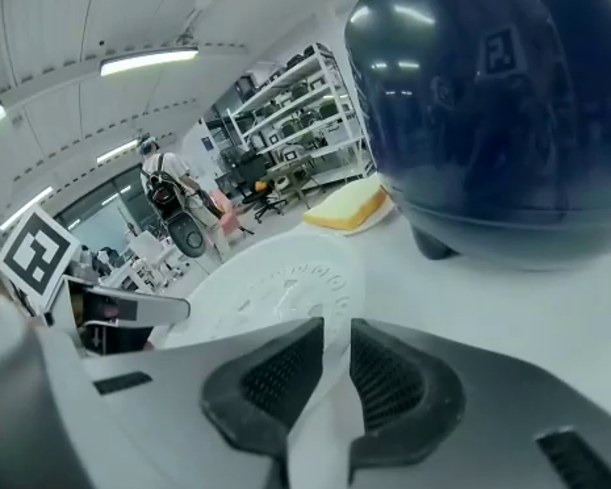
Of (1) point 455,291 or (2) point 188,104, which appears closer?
(1) point 455,291

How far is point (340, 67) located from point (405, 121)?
3219 millimetres

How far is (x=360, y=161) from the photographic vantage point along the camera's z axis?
2.540 meters

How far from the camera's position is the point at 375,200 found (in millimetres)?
279

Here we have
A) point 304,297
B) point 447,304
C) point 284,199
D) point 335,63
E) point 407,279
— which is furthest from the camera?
point 284,199

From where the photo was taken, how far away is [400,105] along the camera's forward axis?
10.5 centimetres

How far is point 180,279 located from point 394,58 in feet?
11.760

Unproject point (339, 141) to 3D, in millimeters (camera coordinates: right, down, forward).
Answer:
(458, -1472, 2566)

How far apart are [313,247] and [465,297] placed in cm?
15.5

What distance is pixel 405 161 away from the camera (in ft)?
0.420

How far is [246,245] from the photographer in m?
2.804

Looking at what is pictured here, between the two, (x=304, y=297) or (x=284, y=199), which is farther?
(x=284, y=199)

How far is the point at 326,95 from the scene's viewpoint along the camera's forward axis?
240.9cm

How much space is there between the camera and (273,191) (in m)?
3.423

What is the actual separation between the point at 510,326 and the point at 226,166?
7.423 metres

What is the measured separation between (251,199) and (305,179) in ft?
3.346

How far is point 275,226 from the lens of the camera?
9.308 feet

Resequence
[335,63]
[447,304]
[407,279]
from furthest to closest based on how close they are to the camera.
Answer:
1. [335,63]
2. [407,279]
3. [447,304]

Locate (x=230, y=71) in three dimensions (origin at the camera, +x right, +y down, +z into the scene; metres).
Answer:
(-1.630, -3.336, 3.051)

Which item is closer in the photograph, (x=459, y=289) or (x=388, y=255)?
(x=459, y=289)

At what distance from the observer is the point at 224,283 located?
25.5cm

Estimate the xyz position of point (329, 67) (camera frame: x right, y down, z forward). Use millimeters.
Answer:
(240, -2435, 2120)

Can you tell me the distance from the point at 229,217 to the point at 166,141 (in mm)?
4401
